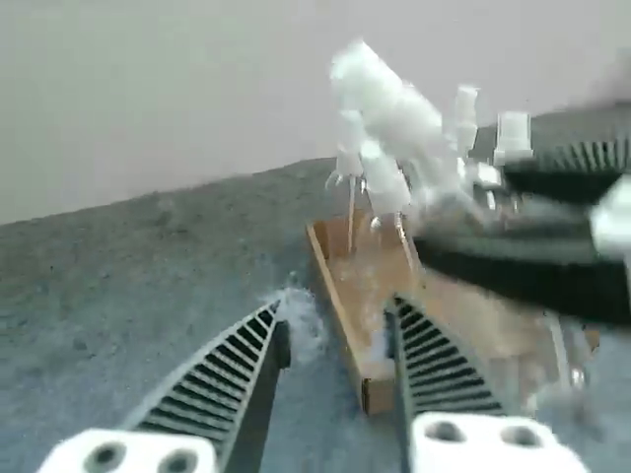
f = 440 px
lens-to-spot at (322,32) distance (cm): 43.0
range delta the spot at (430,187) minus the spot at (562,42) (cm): -35.1
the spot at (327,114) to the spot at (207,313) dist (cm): 25.7
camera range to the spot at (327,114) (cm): 48.5
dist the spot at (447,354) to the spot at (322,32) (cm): 40.0
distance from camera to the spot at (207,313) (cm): 34.6
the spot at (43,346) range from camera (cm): 33.4
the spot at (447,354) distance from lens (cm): 9.7
